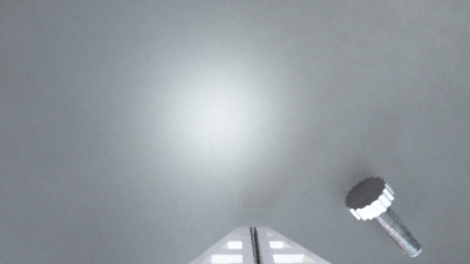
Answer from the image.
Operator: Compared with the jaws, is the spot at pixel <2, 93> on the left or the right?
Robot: Left.
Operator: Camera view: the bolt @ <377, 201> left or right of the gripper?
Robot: Right.
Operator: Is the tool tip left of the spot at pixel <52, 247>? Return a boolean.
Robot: False
